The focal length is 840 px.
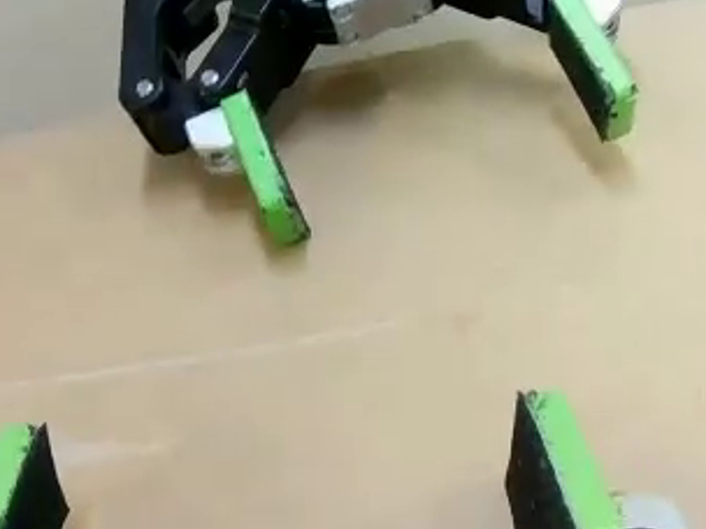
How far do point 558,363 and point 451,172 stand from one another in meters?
0.07

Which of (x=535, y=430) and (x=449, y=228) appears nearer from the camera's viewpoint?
(x=535, y=430)

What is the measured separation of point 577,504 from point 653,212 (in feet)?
0.36

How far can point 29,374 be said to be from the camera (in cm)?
18.7

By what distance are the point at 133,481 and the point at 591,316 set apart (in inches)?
4.03

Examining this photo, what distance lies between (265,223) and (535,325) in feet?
0.25

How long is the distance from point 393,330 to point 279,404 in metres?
0.03

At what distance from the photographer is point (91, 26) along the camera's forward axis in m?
0.57

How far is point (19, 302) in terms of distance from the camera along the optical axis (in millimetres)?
206

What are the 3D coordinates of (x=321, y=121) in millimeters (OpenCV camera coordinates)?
(-9, -42, 248)

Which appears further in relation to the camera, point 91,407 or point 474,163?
point 474,163

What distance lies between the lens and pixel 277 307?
195 millimetres

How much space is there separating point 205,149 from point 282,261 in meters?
0.04

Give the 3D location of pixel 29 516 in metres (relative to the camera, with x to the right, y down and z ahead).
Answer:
(-0.050, 0.041, 0.124)

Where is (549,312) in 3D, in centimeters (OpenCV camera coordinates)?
(4.3, 1.1, 18.4)

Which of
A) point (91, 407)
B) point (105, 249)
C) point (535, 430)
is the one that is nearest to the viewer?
point (535, 430)

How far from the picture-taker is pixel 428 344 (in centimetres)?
18.2

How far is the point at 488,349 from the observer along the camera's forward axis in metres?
0.18

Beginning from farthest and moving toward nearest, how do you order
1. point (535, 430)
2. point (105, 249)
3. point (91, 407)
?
point (105, 249)
point (91, 407)
point (535, 430)

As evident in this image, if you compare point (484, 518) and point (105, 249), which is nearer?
point (484, 518)

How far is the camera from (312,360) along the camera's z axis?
182mm

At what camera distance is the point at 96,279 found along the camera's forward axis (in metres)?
0.21

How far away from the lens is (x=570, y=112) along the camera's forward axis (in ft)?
0.77
